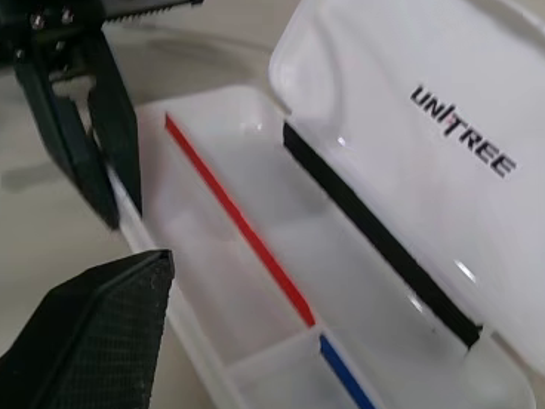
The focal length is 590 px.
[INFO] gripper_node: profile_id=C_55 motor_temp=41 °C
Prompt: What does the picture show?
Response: It shows an open white plastic case with coloured strips along its inner edges, next to the dark jaws of your gripper.

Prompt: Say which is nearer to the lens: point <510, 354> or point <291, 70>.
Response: point <510, 354>

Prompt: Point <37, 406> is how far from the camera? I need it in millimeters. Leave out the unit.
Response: 61

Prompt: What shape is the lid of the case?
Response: Rectangular with rounded corners.

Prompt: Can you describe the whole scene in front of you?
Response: A white, compartmented plastic case lies open on a pale surface, with printed lettering on its lid. Red, blue and black strips mark edges inside it. Your black gripper jaws reach in from the left, close to the case's near edge.

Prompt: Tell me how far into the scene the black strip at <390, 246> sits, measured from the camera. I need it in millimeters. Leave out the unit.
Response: 221

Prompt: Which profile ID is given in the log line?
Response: The profile ID is C_55.

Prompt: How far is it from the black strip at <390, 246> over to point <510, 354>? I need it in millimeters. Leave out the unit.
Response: 59

